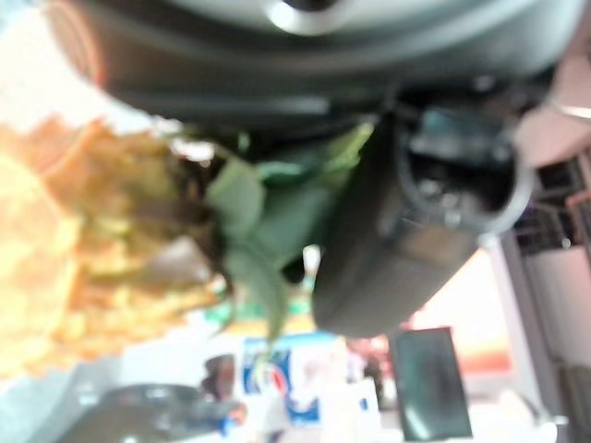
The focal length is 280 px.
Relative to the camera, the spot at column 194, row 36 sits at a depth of 4.2 cm.
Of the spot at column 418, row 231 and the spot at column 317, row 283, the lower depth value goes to the spot at column 418, row 231.
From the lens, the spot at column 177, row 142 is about 8.9 cm away.
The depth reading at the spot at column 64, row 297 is 7.6 cm.
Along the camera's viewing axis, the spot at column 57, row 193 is 8.0 cm out.
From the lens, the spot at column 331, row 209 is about 8.4 cm away.
